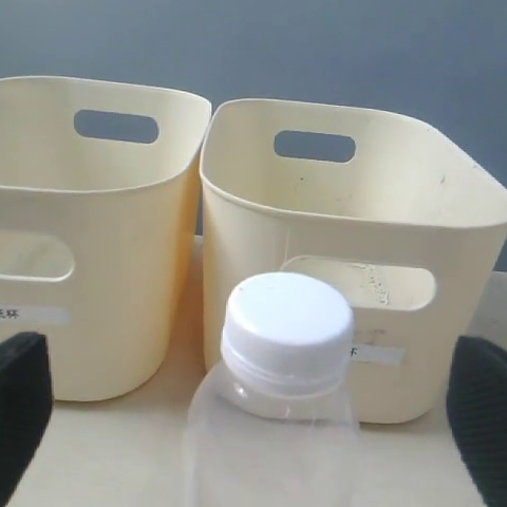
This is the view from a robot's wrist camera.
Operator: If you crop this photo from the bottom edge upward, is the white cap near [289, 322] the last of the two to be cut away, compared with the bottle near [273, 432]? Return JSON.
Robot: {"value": "yes"}
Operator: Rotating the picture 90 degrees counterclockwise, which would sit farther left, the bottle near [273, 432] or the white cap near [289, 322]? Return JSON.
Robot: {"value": "the white cap"}
